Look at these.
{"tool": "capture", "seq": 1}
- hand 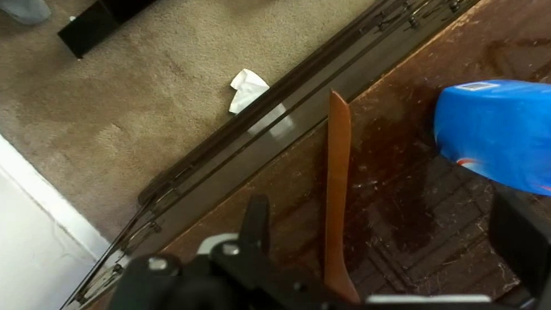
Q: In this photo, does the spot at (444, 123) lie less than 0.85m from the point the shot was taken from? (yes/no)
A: yes
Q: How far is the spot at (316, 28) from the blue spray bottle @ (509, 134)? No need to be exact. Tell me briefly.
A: Estimated: 0.95m.
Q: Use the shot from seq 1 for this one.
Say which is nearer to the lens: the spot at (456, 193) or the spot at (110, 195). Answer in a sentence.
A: It's the spot at (456, 193).
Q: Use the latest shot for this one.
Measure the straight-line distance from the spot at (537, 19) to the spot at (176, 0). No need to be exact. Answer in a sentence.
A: They're about 0.98m apart.
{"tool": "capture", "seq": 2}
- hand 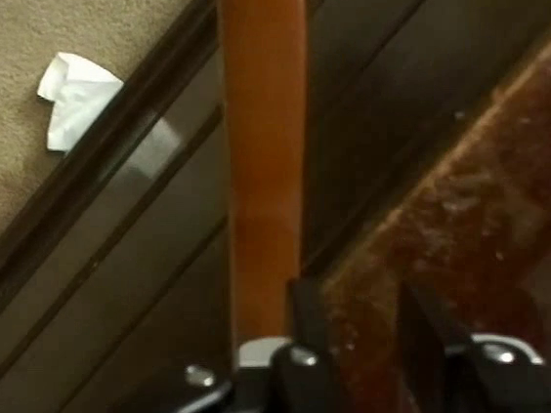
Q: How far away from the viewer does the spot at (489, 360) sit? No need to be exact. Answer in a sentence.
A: I'd estimate 0.13m.
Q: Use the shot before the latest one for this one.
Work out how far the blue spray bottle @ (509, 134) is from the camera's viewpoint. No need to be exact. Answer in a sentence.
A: I'd estimate 0.29m.
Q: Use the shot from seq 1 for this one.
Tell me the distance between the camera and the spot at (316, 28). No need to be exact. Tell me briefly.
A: Roughly 1.17m from the viewpoint.
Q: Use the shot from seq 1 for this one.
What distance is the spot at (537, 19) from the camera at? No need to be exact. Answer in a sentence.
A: Its depth is about 0.37m.
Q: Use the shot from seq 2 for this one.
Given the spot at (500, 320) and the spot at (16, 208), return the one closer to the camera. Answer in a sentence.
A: The spot at (500, 320) is closest.
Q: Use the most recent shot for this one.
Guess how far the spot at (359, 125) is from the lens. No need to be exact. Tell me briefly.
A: Close to 0.30m.
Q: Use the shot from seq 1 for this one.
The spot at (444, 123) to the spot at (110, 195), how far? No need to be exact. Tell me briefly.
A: Looks like 1.14m.
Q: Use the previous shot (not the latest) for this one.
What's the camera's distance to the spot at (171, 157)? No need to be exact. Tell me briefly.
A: Maybe 1.26m.
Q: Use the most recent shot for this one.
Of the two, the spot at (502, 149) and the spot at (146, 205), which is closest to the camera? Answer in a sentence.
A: The closer one is the spot at (502, 149).
